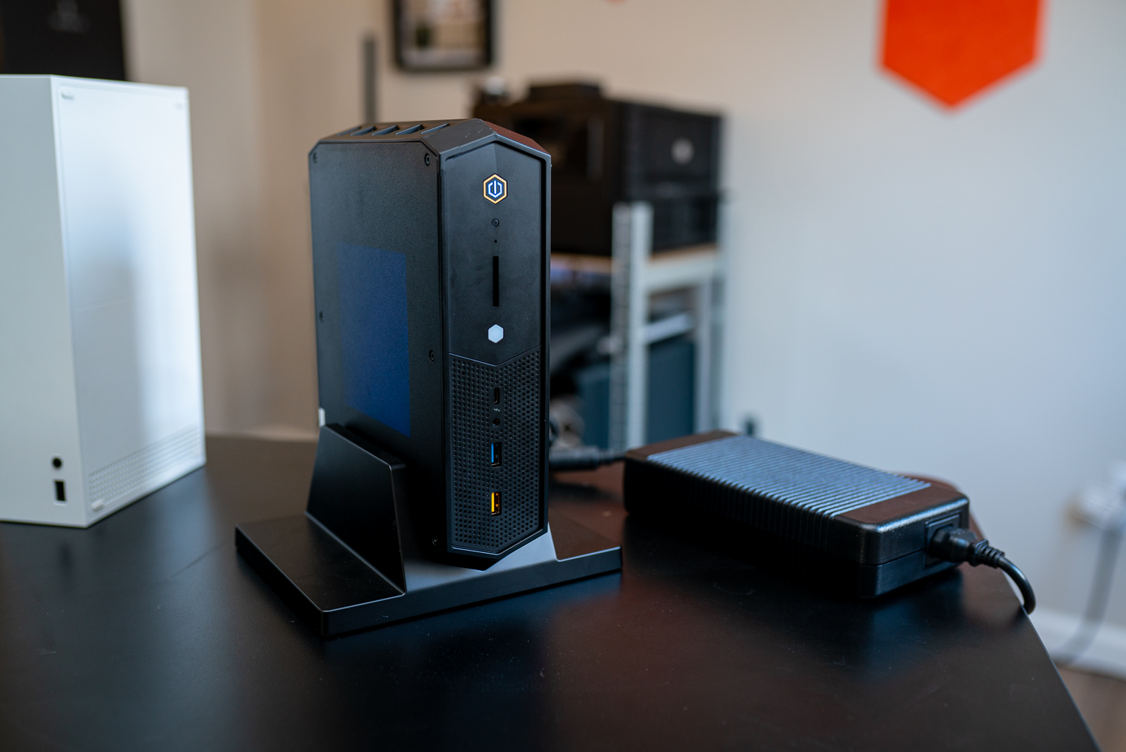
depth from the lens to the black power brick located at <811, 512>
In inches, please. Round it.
24 inches
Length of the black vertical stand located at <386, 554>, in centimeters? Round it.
18 centimeters
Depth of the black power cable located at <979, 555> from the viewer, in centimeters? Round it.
61 centimeters
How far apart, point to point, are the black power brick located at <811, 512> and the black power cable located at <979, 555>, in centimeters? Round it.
8 centimeters
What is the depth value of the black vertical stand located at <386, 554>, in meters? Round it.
0.59 meters
